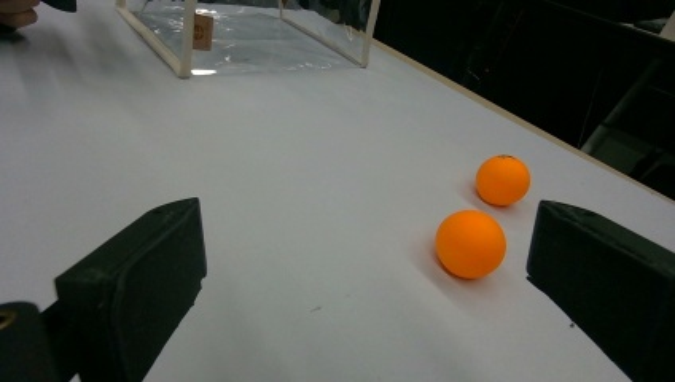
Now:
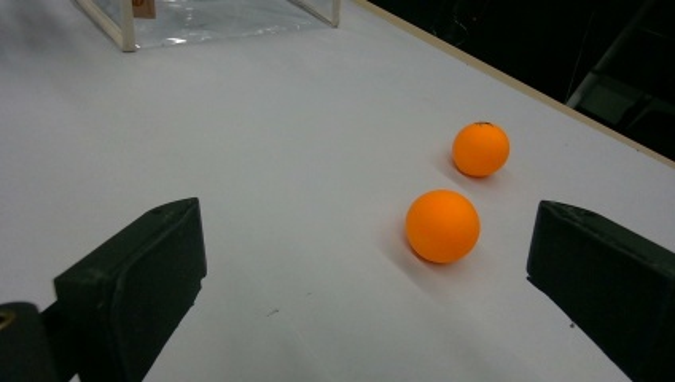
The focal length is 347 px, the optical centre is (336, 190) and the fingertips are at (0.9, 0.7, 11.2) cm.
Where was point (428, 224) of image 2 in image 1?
[458, 240]
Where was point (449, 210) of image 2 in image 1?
[478, 227]
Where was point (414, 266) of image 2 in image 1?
[443, 280]
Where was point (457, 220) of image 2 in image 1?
[486, 236]
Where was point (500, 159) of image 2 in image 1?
[521, 190]
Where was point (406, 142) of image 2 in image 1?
[432, 171]
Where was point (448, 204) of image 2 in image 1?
[477, 222]
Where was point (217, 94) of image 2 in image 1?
[260, 118]
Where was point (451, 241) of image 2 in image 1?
[480, 255]
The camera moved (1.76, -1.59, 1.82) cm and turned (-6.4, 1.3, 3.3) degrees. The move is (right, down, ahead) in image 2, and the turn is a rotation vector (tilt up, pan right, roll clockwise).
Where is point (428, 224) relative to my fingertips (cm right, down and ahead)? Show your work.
Same point in image 1: (458, 240)
Lens distortion: small
With the camera's turn undone = (458, 240) rotated by (6.4, -1.3, -3.3) degrees = (450, 194)
Parallax in y = 194 − 224 = -30 px
Pixels from centre = 194 − 190 = 4 px
Depth = (focal length × move down − pixels from centre × move ahead) ÷ parallax = (347 × (-1.59) − 4 × 1.82) ÷ (-30) = (-551.73 − 7.28) ÷ (-30) = -559.01 ÷ (-30) = 18.6 cm
Right of the camera = (x − centre x) × depth ÷ focal length = (428 − 336) × 18.6 ÷ 347 = 4.9 cm
Down from the camera = (y − centre y) × depth ÷ focal length = (224 − 190) × 18.6 ÷ 347 = 1.8 cm
Offset = (right, down, depth) − fingertips = (4.9, 1.8, 18.6) − (0.9, 0.7, 11.2) = (4.0, 1.1, 7.4) cm
Between the fingers? no
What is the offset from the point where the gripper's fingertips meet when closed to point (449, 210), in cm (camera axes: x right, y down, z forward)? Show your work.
Same point in image 1: (478, 227)
Lens distortion: small
With the camera's turn undone = (478, 227) rotated by (6.4, -1.3, -3.3) degrees = (469, 180)
Parallax in y = 180 − 210 = -30 px
Pixels from centre = 180 − 190 = -10 px
Depth = (focal length × move down − pixels from centre × move ahead) ÷ parallax = (347 × (-1.59) − (-10) × 1.82) ÷ (-30) = (-551.73 − (-18.2)) ÷ (-30) = -533.53 ÷ (-30) = 17.8 cm
Right of the camera = (x − centre x) × depth ÷ focal length = (449 − 336) × 17.8 ÷ 347 = 5.8 cm
Down from the camera = (y − centre y) × depth ÷ focal length = (210 − 190) × 17.8 ÷ 347 = 1.0 cm
Offset = (right, down, depth) − fingertips = (5.8, 1.0, 17.8) − (0.9, 0.7, 11.2) = (4.9, 0.3, 6.6) cm
Between the fingers? no
